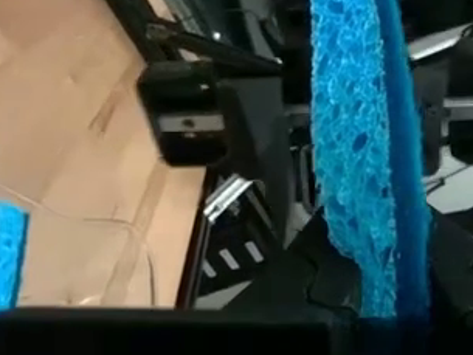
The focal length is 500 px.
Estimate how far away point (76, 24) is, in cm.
55.4
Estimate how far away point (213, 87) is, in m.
0.223
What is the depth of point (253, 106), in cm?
20.9
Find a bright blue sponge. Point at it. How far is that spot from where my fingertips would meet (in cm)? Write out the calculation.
Where the fingertips would meet: pixel (353, 207), depth ≈ 11.0 cm
Bright blue sponge: pixel (366, 121), depth ≈ 8.4 cm
Forward = object depth - fingertip depth = 8.4 - 11.0 = -2.6 cm
Right of the fingertips ≈ 0.0 cm
Down from the fingertips ≈ -1.9 cm
Straight-line distance = sqrt(forward^2 + right^2 + down^2) = sqrt((-2.6)^2 + 0.0^2 + (-1.9)^2) = 3.2 cm
